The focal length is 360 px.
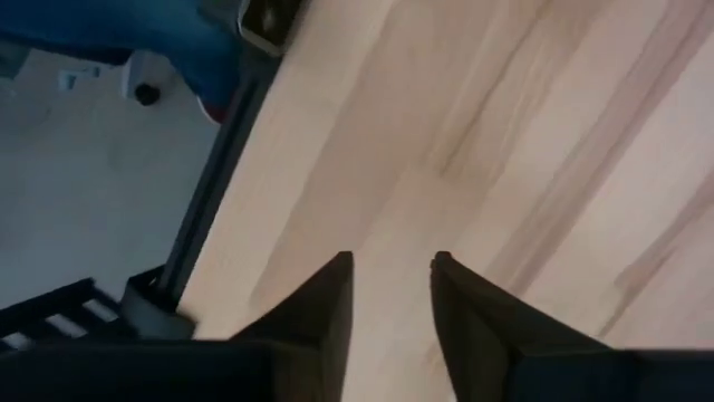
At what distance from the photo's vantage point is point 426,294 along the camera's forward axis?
213mm

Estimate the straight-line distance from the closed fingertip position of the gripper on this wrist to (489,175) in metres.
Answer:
0.110

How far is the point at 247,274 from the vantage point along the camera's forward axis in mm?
238

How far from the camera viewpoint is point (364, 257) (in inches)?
8.58

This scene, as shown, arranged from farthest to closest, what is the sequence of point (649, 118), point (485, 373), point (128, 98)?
point (128, 98), point (649, 118), point (485, 373)

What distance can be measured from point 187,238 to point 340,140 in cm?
12.8

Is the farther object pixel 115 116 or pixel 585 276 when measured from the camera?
pixel 115 116

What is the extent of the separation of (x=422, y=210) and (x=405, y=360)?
0.094 metres

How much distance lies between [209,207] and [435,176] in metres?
0.148

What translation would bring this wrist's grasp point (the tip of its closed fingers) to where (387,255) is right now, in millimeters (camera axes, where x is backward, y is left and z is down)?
(-105, -7, 12)

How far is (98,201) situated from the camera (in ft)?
3.893

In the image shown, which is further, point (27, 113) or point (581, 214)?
point (27, 113)

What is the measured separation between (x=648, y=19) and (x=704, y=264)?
12.3 centimetres

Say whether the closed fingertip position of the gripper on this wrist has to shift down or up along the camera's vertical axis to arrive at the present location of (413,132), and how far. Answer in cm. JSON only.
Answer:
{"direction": "up", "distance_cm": 5.8}

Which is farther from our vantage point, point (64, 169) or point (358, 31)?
point (64, 169)

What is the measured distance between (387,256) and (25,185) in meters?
1.572

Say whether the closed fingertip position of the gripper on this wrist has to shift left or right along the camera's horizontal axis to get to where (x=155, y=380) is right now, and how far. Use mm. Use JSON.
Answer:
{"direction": "left", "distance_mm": 30}

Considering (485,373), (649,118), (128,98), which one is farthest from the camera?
(128,98)

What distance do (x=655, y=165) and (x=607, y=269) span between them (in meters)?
0.057

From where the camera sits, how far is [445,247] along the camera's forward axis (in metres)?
0.206

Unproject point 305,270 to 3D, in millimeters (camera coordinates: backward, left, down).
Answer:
(-228, 33, 43)

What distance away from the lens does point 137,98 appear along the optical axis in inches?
41.89

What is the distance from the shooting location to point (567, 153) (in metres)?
0.184

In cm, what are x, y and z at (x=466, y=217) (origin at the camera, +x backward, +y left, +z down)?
(-20.1, -6.1, 0.8)

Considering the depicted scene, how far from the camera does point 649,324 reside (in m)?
0.188

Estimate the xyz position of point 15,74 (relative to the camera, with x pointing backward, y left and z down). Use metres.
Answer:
(-1.185, 1.138, -0.428)

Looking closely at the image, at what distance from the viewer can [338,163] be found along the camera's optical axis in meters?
0.212
